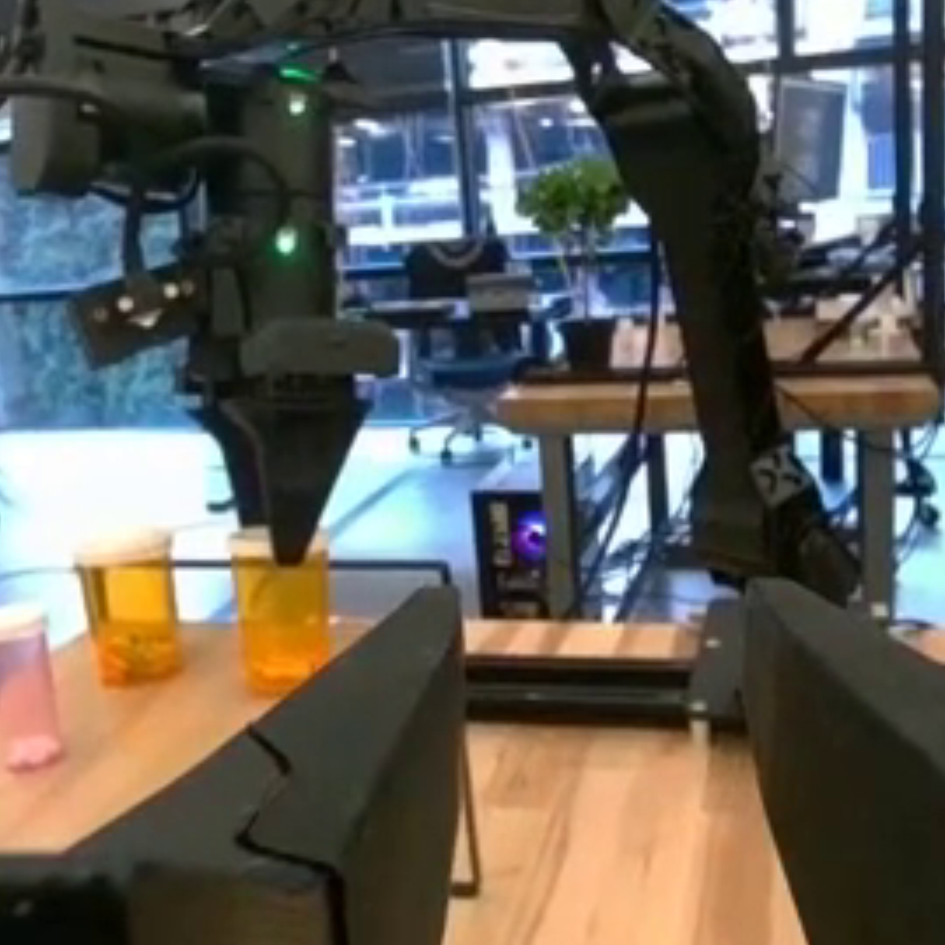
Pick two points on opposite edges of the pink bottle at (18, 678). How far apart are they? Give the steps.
Actual size ≈ 6.7 cm
Edge pixels: (9, 606), (30, 769)
Size in the image = √((30 − 9)² + (769 − 606)²) = 164 px
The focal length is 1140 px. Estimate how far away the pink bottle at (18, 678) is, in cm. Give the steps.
Distance = focal length × actual size / size in the image = 1140 × 6.7 / 164 = 46.6 cm
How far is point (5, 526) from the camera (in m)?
4.378
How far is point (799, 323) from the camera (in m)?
2.461
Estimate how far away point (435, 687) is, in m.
0.084
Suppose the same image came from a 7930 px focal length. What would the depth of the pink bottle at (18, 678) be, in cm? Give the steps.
Distance = focal length × actual size / size in the image = 7930 × 6.7 / 164 = 324.0 cm
